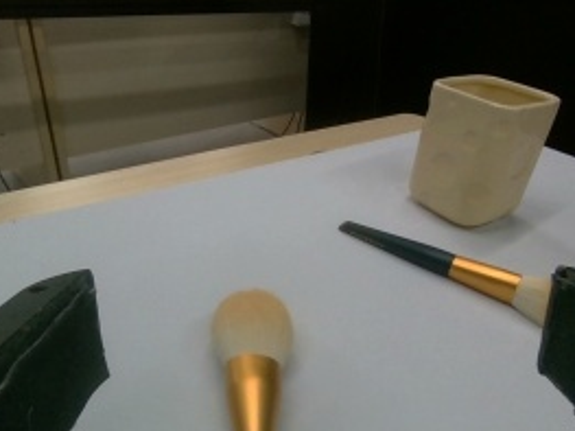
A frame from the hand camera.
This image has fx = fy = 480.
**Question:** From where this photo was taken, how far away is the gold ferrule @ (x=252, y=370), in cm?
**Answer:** It's about 23.1 cm away.

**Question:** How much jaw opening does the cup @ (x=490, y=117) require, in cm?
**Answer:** That'd be about 9.5 cm.

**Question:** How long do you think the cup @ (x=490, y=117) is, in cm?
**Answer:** 13.3 cm or so.

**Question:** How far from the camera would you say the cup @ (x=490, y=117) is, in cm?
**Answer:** 35.2 cm or so.

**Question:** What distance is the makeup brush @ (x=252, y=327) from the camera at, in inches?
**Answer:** 9.8 in.

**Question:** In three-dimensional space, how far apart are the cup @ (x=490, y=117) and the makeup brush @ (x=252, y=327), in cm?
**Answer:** About 24.7 cm apart.

